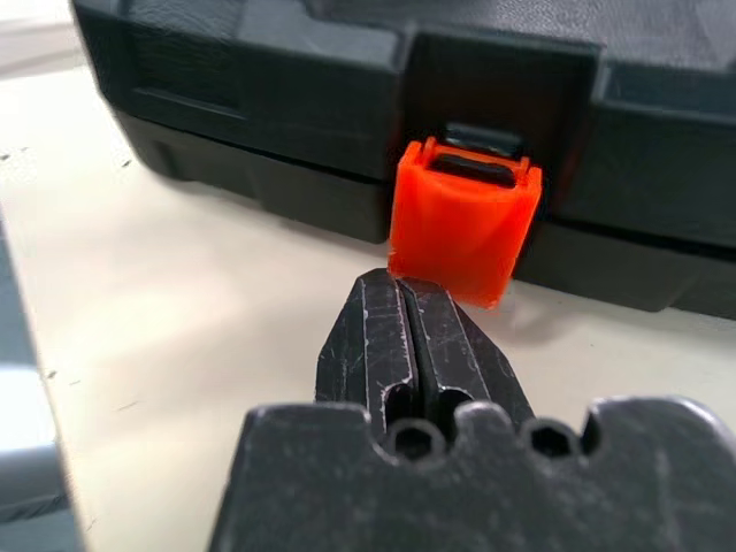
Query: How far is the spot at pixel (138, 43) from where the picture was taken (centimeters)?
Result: 11.4cm
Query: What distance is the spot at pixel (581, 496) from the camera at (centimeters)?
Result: 4.3cm
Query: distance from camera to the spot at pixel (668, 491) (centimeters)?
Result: 4.4cm
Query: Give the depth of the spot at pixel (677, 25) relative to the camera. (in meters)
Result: 0.087m
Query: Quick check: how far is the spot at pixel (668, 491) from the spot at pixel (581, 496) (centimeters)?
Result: 0.9cm
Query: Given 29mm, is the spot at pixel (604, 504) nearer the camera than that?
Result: no
